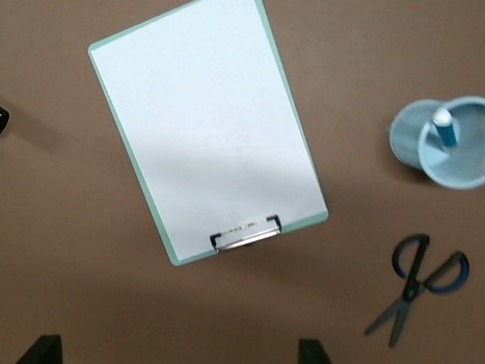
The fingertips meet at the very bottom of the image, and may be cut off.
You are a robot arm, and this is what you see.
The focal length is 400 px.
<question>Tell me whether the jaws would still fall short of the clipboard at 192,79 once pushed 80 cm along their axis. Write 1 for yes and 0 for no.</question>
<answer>0</answer>
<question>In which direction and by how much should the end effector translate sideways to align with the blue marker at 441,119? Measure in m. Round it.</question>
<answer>0.23 m right</answer>
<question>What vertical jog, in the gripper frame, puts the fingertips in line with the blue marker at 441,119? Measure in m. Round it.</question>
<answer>0.11 m up</answer>
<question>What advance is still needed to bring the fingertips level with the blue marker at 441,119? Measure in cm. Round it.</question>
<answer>22 cm</answer>
